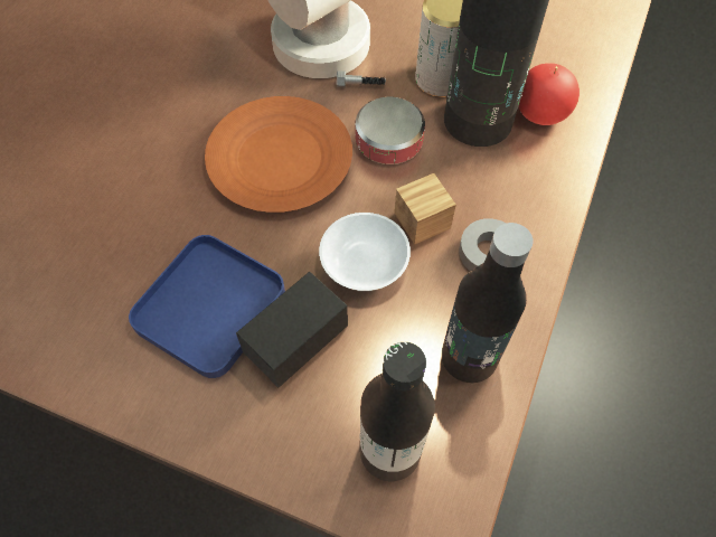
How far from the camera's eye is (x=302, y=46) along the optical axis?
89.9 cm

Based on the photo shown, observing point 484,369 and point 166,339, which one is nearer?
point 484,369

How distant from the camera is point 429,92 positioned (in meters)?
0.90

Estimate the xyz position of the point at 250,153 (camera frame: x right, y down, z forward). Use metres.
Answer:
(-0.133, -0.141, 0.851)

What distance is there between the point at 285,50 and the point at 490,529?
0.62 metres

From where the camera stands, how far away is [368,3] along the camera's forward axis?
991mm

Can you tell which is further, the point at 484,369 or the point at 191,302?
the point at 191,302

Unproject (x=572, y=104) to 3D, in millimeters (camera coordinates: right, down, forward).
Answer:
(260, -199, 836)

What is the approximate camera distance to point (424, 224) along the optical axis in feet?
2.50

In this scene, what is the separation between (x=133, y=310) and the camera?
0.73 metres

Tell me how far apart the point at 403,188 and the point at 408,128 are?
0.331 ft

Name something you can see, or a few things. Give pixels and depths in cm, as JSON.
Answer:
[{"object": "tray", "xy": [205, 304], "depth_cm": 75.0}, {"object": "plate", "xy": [279, 153], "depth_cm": 85.1}, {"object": "cube", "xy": [424, 208], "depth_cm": 75.8}, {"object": "bottle", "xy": [488, 307], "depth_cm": 57.7}]

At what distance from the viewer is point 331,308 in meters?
0.70

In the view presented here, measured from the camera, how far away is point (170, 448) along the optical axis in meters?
0.68

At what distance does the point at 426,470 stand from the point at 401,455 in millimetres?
100

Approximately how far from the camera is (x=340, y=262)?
0.78 metres

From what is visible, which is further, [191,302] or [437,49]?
[437,49]

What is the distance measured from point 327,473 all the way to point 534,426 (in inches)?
29.42
